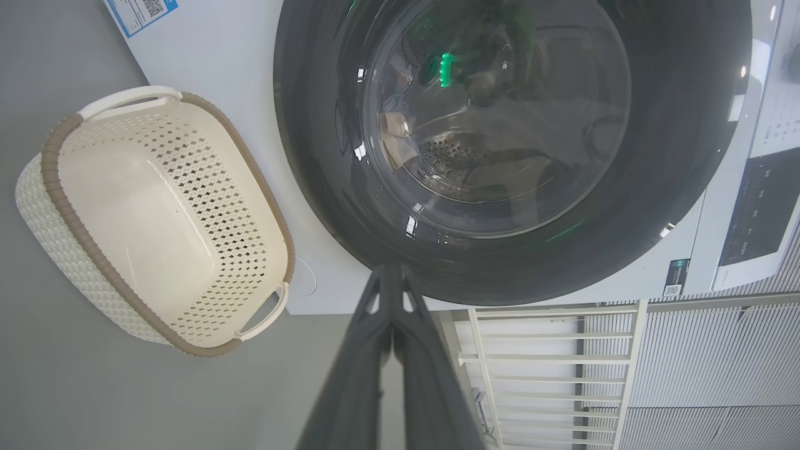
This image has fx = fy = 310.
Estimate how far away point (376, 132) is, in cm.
40.8
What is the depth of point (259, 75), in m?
0.378
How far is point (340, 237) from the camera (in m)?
0.421
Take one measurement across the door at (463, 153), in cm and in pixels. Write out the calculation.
Actual size ≈ 46.3 cm
Edge pixels: (285, 153), (724, 153)
Size in the image = 724 - 285 = 439 px
